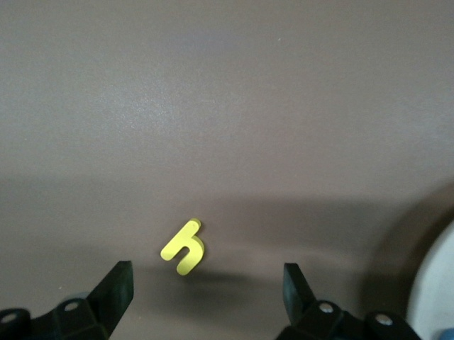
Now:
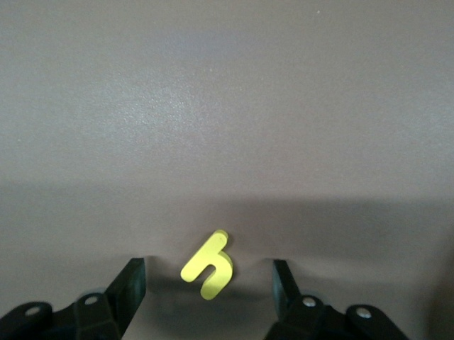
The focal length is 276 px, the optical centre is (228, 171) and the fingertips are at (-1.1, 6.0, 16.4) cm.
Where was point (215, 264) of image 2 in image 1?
[189, 246]
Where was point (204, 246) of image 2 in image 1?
[180, 232]
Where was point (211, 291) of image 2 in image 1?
[185, 268]
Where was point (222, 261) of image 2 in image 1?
[195, 243]
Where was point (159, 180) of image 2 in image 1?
[145, 176]
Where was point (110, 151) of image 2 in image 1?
[103, 150]
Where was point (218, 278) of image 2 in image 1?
[191, 257]
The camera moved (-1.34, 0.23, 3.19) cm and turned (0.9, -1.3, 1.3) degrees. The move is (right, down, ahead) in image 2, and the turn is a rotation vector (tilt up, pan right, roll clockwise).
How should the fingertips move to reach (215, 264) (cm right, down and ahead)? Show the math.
Same point in image 1: (189, 246)
Lens distortion: small
Corrected for the turn = (189, 246) rotated by (-0.9, 1.3, -1.3) degrees = (197, 251)
Shift in x = 197 − 215 = -18 px
Pixels from centre = 197 − 228 = -31 px
Depth = (focal length × move right − pixels from centre × move ahead) / shift = (276 × (-1.34) − (-31) × 3.19) / (-18) = (-369.84 − (-98.89)) / (-18) = -270.95 / (-18) = 15.1 cm
Right of the camera = (x − centre x) × depth / focal length = (215 − 228) × 15.1 / 276 = -0.7 cm
Down from the camera = (y − centre y) × depth / focal length = (264 − 171) × 15.1 / 276 = 5.1 cm
Offset = (right, down, depth) − fingertips = (-0.7, 5.1, 15.1) − (-1.1, 6.0, 16.4) = (0.4, -0.9, -1.3) cm
Is that point where the fingertips would close? yes
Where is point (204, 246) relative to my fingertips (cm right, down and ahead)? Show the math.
Same point in image 1: (180, 232)
Lens distortion: small
Corrected for the turn = (180, 232) rotated by (-0.9, 1.3, -1.3) degrees = (188, 237)
Shift in x = 188 − 204 = -16 px
Pixels from centre = 188 − 228 = -40 px
Depth = (focal length × move right − pixels from centre × move ahead) / shift = (276 × (-1.34) − (-40) × 3.19) / (-16) = (-369.84 − (-127.6)) / (-16) = -242.24 / (-16) = 15.1 cm
Right of the camera = (x − centre x) × depth / focal length = (204 − 228) × 15.1 / 276 = -1.3 cm
Down from the camera = (y − centre y) × depth / focal length = (246 − 171) × 15.1 / 276 = 4.1 cm
Offset = (right, down, depth) − fingertips = (-1.3, 4.1, 15.1) − (-1.1, 6.0, 16.4) = (-0.2, -1.9, -1.3) cm
Is that point where the fingertips would close? no
